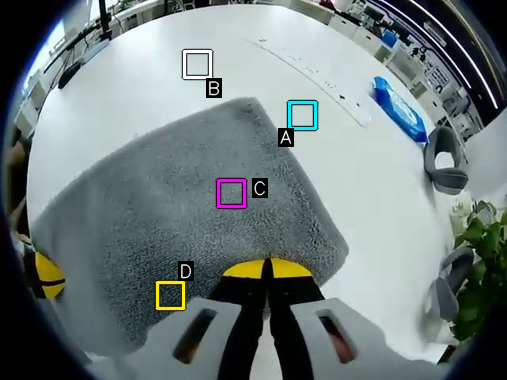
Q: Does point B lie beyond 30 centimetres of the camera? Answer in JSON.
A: {"answer": false}
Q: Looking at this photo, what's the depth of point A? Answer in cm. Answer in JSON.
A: {"answer_cm": 18.3}
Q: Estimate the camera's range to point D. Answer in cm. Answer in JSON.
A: {"answer_cm": 9.2}
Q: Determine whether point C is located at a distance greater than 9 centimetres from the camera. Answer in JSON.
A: {"answer": true}
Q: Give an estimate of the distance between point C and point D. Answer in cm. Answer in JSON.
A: {"answer_cm": 9.7}
